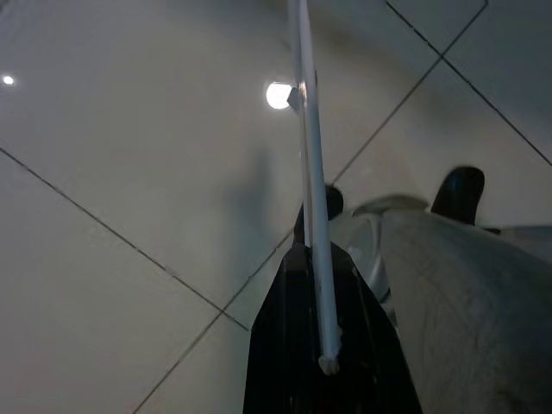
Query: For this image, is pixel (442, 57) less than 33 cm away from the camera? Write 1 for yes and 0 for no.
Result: 0
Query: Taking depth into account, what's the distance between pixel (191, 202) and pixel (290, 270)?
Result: 561 mm
